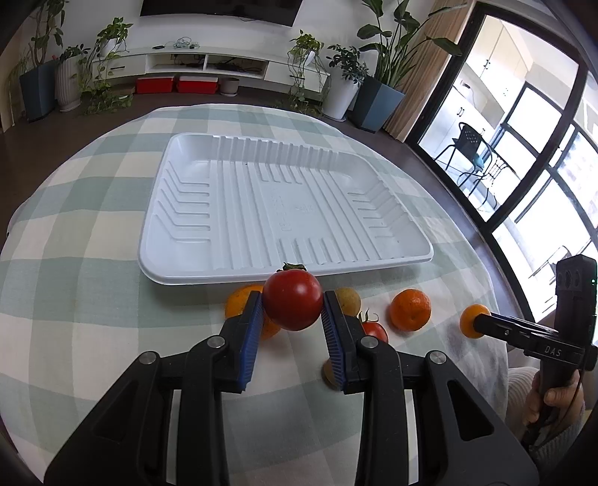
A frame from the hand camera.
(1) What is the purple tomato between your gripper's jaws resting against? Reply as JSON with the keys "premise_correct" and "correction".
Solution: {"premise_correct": false, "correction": "The tomato between the jaws is red, not purple."}
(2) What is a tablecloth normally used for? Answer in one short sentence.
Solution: A tablecloth is used to cover and protect a table.
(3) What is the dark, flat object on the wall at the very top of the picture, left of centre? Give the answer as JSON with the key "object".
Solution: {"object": "television"}
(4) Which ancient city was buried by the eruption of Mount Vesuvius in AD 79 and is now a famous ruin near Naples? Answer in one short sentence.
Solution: The city was Pompeii.
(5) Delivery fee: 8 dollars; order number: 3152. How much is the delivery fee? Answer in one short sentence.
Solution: The delivery fee is 8 dollars.
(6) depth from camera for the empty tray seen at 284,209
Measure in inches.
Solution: From the lens, the empty tray seen at 284,209 is about 9.0 inches away.
